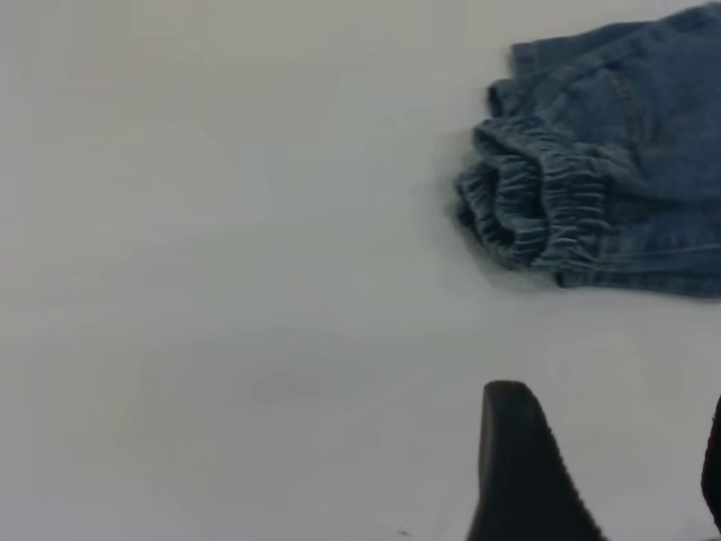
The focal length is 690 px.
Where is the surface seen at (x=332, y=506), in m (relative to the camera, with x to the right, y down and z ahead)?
(-0.020, 0.131, 0.399)

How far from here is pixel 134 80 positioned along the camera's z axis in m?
0.547

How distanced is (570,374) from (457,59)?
283mm

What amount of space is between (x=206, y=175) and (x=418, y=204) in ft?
0.514

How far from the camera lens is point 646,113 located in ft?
1.695

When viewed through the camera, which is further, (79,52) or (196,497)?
(79,52)

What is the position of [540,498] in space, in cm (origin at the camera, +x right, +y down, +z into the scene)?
(2.2, 2.8, 8.8)

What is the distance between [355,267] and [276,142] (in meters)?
0.123

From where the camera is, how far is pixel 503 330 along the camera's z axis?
1.522 ft

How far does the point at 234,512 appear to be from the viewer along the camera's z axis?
0.395 metres

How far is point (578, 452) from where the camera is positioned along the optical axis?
423mm

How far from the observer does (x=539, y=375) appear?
1.478 ft

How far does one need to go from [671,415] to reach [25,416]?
39.8 cm

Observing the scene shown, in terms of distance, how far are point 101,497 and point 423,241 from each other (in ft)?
0.858

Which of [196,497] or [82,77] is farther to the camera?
[82,77]

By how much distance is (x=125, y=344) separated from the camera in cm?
44.0

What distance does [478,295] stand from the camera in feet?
1.559

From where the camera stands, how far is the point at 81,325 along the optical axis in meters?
0.445

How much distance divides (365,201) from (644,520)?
0.274 metres

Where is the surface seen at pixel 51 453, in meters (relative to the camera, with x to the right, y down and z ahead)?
(-0.184, 0.102, 0.406)
